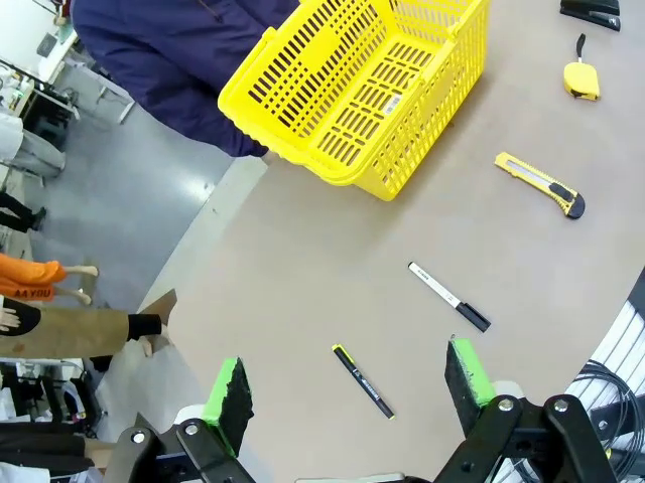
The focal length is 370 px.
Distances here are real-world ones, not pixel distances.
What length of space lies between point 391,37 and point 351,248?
0.390 metres

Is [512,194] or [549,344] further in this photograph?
[512,194]

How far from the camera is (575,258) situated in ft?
1.286

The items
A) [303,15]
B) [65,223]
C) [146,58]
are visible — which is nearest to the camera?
[303,15]

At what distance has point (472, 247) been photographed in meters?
0.461

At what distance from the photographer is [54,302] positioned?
2194 millimetres

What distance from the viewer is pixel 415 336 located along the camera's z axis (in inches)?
18.46

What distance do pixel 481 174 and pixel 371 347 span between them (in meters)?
0.288

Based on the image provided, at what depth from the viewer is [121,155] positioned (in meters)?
2.624

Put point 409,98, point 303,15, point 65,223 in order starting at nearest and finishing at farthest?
point 409,98 → point 303,15 → point 65,223

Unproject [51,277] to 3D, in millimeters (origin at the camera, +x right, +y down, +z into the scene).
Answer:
(-1843, 212, 2012)

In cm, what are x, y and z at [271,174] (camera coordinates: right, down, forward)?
(-8.9, -12.8, 63.9)

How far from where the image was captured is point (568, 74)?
0.414m

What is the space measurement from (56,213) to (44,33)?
6.539 ft

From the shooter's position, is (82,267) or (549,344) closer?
(549,344)

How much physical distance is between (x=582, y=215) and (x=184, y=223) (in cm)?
201.7

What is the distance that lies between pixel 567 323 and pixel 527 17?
1.684ft

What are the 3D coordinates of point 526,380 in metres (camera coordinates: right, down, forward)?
(0.259, 0.170, 0.388)

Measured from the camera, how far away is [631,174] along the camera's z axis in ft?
1.209

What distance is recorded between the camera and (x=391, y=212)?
52.3 centimetres

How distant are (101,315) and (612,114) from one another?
201.0cm

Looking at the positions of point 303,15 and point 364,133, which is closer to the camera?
point 303,15

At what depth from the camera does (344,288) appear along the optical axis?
53.1 centimetres
